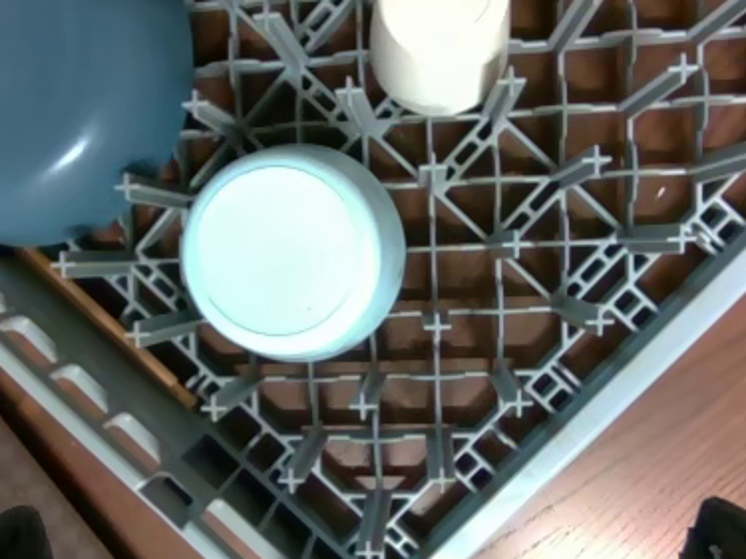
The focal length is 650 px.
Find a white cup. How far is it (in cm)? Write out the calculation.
Pixel: (438, 24)
Opposite edges: (373, 41), (506, 41)
Span in pixels = 506 - 373 = 133 px
True span ≈ 6.2 cm
Distance from the camera = focal length * true span / span in pixels = 650 * 6.2 / 133 = 30.3 cm
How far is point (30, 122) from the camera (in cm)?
31.2
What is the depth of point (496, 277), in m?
0.381
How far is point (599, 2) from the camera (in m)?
0.362
